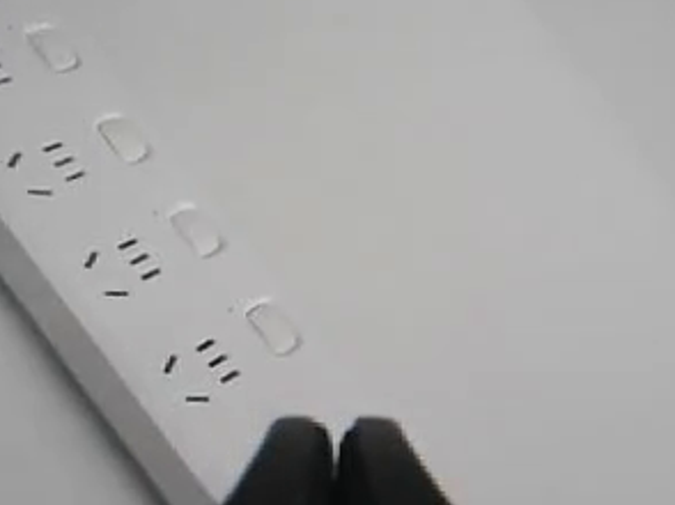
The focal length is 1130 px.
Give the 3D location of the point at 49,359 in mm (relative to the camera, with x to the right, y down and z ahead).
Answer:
(-92, 34, 361)

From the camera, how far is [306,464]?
10.4 centimetres

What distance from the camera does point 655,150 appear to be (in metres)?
0.585

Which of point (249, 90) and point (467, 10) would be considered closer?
point (249, 90)

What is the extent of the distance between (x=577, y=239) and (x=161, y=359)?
24.0 cm

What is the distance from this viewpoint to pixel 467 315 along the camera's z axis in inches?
18.22

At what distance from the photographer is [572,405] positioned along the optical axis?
18.20 inches

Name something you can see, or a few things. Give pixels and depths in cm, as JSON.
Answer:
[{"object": "strip", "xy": [47, 175], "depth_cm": 36.8}]

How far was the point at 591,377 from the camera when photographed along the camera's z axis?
47.5cm

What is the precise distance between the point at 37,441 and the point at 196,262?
0.252 feet

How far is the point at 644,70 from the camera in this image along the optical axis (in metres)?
0.621

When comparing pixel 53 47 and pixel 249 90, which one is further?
pixel 249 90

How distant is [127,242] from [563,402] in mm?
196

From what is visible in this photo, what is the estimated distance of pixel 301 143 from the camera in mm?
472

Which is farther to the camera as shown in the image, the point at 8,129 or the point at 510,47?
the point at 510,47

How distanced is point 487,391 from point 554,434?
0.032 m

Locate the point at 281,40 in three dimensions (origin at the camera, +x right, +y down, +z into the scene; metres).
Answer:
(-0.025, -0.095, 0.502)

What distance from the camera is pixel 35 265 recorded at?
1.137 ft
